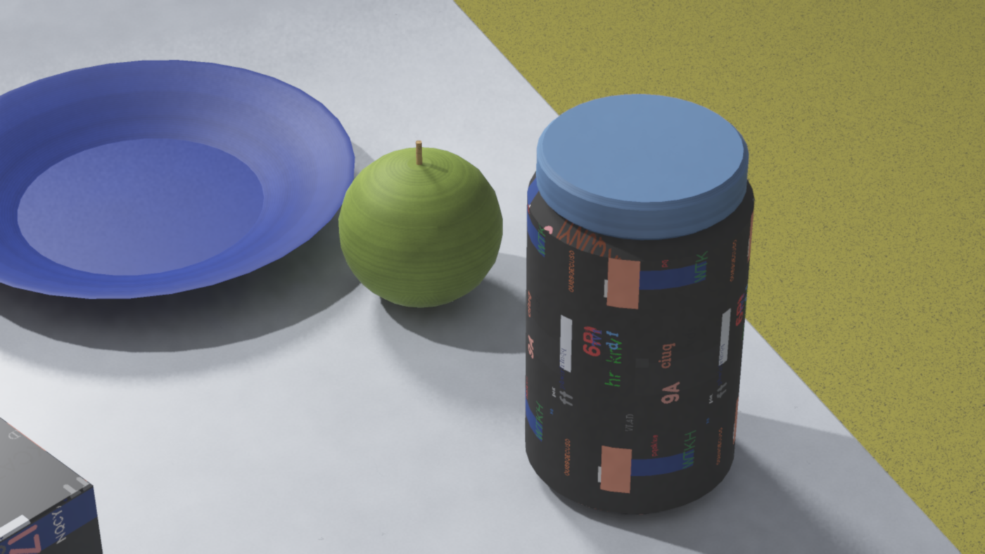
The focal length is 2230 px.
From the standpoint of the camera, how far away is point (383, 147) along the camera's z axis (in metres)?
1.003

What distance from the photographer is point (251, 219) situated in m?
0.949

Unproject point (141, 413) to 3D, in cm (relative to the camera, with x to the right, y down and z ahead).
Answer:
(-13.4, 5.2, 85.0)

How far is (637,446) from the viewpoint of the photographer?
776 millimetres

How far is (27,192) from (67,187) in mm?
18

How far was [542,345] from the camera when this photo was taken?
2.539 ft

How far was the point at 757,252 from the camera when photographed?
218.7 centimetres

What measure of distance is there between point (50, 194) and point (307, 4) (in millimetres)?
202

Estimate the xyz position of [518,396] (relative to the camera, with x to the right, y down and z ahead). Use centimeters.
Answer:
(1.0, 4.6, 85.8)

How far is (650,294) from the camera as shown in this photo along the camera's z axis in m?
0.738

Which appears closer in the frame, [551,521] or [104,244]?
[551,521]

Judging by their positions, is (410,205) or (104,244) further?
(104,244)

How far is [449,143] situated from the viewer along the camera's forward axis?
100.5cm

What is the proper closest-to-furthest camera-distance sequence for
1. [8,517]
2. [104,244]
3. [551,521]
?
[8,517] → [551,521] → [104,244]

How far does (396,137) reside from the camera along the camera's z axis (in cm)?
100.9

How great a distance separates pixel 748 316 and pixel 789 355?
0.069m

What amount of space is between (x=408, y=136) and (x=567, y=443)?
26.3 centimetres

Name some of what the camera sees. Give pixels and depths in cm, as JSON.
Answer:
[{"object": "jar", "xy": [636, 301], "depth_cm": 73.9}]
